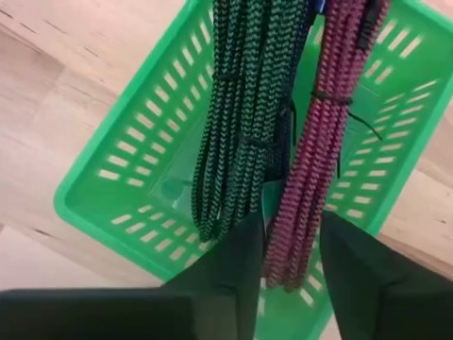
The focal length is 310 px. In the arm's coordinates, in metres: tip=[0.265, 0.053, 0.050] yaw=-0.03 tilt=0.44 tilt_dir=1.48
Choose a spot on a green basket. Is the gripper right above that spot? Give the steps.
Green basket: pixel (122, 198)
Spot straight below the gripper: (293, 224)
Error right in the image ~ -0.075 m
Error up in the image ~ 0.008 m
Image right, in the arm's axes = (cos(yaw), sin(yaw)) = (cos(-0.03), sin(-0.03)) = (1.000, -0.030)
Image up, in the arm's axes = (-sin(yaw), cos(yaw)) = (0.030, 1.000)
Move = error right * image right + error up * image up = -0.075 * (1.000, -0.030) + 0.008 * (0.030, 1.000) = (-0.075, 0.010) m
Target = tip + move = (0.265, 0.053) + (-0.075, 0.010) = (0.190, 0.063) m
Length of the move = sqrt((-0.075)**2 + 0.010**2) = 0.076 m
Lined up (within 0.02 m)? 0.076 >= 0.02, so no
